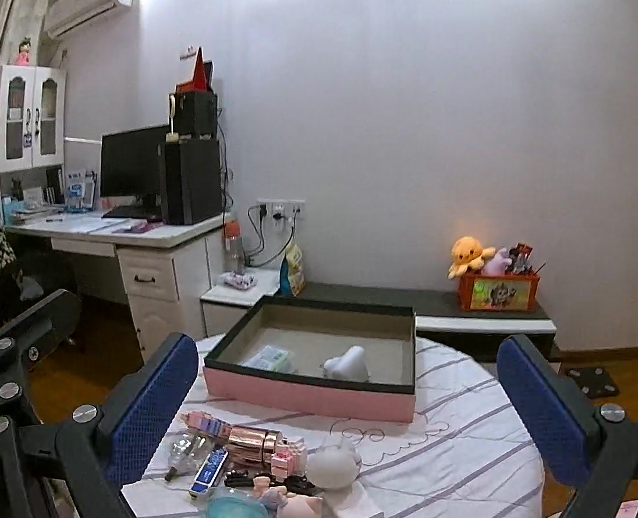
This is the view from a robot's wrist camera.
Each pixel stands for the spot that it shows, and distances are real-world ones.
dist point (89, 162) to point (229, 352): 2.110 m
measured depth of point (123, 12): 1.612 m
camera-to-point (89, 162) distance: 1.938 m
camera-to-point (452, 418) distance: 0.397 m
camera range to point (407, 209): 1.525 m
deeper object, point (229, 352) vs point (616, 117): point (616, 117)
